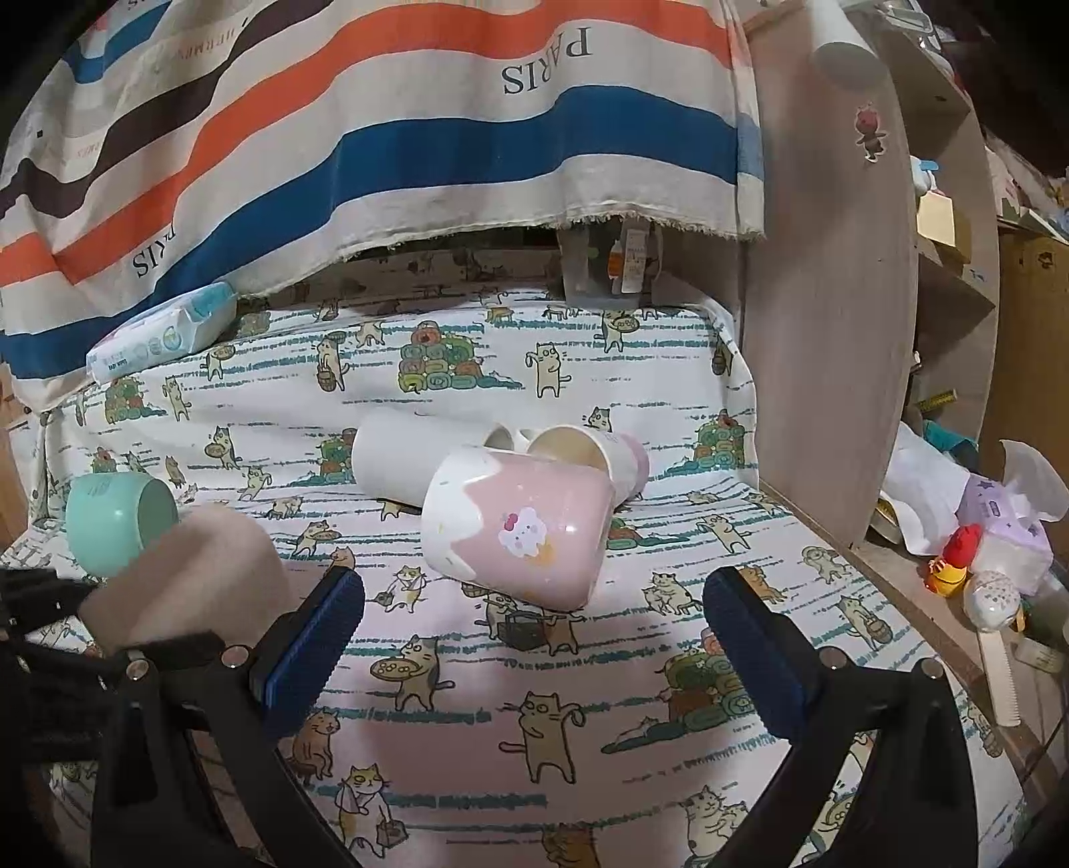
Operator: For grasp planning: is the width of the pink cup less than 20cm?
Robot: Yes
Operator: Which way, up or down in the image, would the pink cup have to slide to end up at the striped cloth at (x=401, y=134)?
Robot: Up
